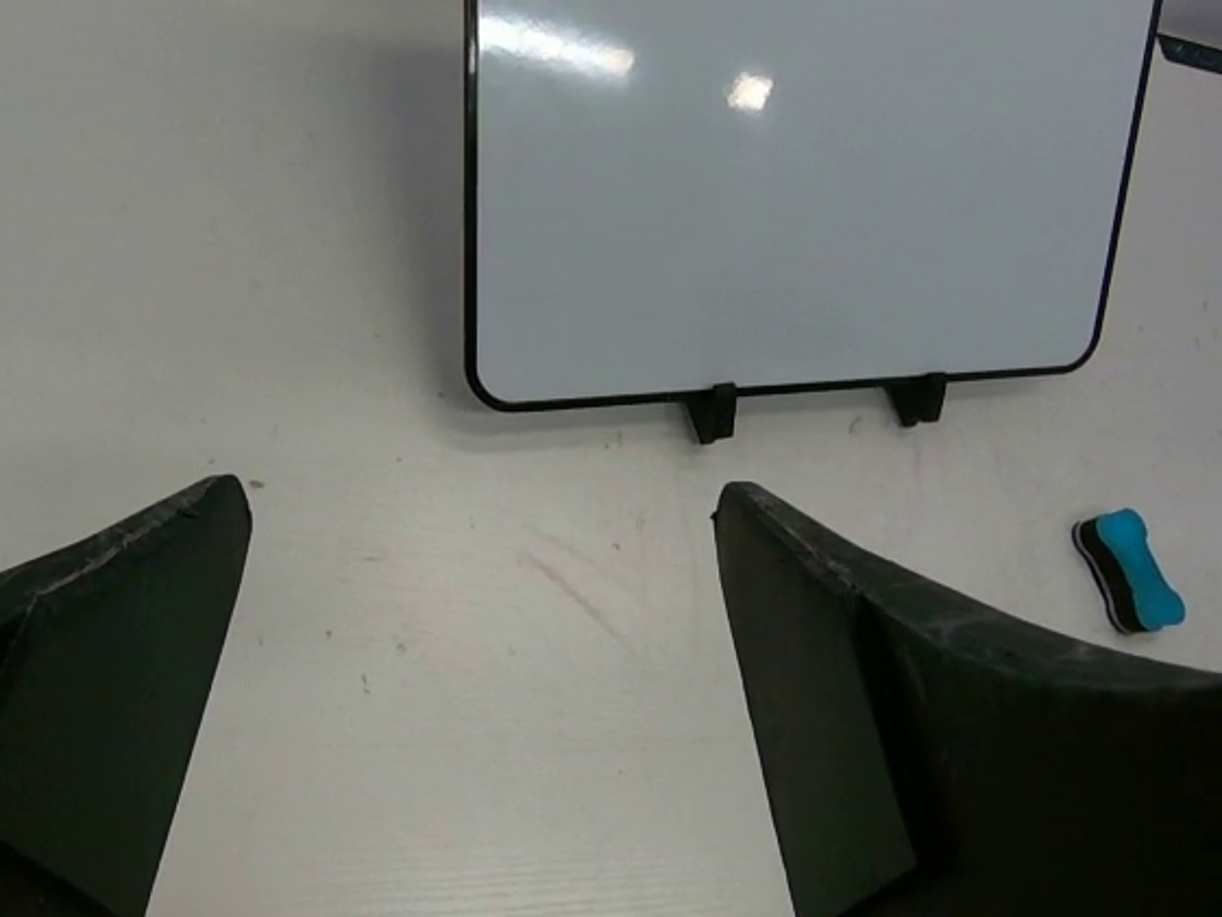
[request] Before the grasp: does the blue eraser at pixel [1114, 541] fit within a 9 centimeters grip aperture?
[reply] Yep
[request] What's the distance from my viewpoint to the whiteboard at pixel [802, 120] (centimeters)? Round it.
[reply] 44 centimeters
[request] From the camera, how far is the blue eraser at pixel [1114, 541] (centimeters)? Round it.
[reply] 52 centimeters
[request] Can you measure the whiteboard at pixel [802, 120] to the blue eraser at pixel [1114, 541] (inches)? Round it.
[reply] 13 inches
